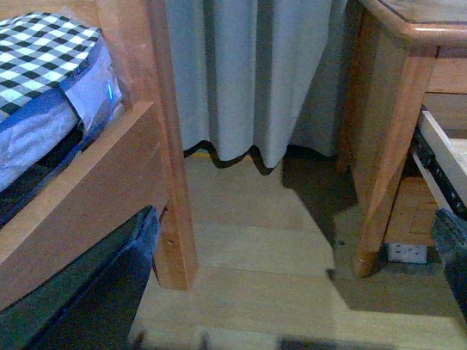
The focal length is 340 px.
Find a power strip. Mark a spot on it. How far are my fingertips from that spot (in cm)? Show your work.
Where the fingertips would meet: at (293, 220), depth ≈ 10.2 cm
Power strip: at (399, 253), depth ≈ 70.5 cm
Forward = object depth − fingertip depth = 70.5 − 10.2 = 60.3 cm
Right of the fingertips ≈ 27.3 cm
Down from the fingertips ≈ 19.5 cm
Total distance = √(forward² + right² + down²) = √(60.3² + 27.3² + 19.5²) = 69.0 cm
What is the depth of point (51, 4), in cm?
38.7
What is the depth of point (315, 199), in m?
0.873
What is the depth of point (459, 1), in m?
0.549
